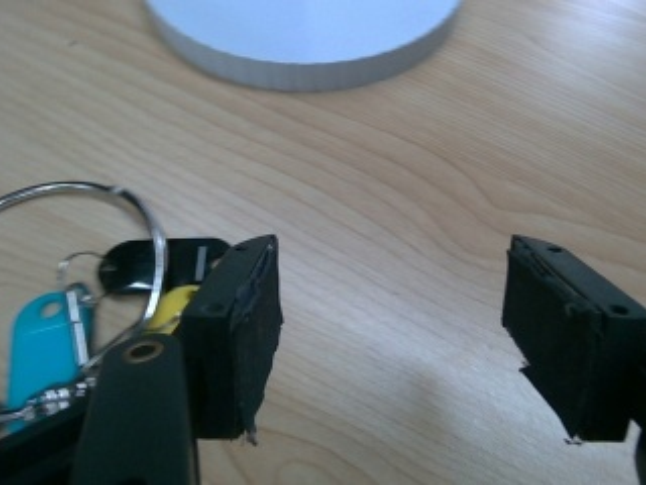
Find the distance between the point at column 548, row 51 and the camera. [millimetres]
About 213 mm.
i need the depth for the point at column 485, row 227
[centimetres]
Roughly 16.8 cm from the viewpoint.
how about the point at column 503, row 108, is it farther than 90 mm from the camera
Yes
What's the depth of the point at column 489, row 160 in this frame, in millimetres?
182 mm from the camera.
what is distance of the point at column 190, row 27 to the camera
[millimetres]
The camera is 202 mm from the point at column 190, row 27.
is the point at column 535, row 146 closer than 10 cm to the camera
No
